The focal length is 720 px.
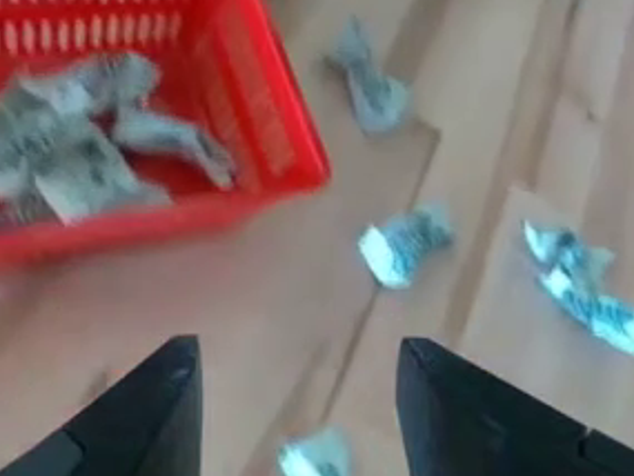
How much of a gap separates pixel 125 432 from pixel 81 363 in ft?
0.641

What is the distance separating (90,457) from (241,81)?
0.240m

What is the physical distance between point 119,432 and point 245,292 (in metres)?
0.221

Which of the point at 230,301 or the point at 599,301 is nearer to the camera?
the point at 230,301

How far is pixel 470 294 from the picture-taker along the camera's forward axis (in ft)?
1.116

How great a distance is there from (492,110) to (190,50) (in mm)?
168

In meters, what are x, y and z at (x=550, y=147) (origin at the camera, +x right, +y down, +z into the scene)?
(0.123, -0.048, 0.401)

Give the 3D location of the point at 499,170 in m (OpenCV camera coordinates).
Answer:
(0.091, -0.034, 0.379)

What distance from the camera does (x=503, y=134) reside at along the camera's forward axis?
0.391 meters

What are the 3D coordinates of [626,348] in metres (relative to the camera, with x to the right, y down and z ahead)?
(0.146, 0.053, 0.361)

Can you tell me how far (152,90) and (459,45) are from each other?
182mm

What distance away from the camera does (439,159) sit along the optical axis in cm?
36.5

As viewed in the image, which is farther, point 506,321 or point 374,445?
point 506,321

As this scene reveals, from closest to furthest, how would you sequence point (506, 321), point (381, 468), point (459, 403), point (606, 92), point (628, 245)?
point (459, 403)
point (381, 468)
point (506, 321)
point (628, 245)
point (606, 92)

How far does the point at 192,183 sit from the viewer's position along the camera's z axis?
11.67 inches

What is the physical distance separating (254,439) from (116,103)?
14.5 centimetres

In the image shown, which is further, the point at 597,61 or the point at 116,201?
the point at 597,61

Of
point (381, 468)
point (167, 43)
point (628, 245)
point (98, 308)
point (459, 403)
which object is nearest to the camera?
point (459, 403)

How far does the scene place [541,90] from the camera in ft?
1.368

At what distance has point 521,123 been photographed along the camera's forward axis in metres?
0.400

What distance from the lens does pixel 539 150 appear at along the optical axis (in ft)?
1.304

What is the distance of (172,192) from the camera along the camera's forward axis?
0.292m

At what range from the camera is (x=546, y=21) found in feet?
1.451
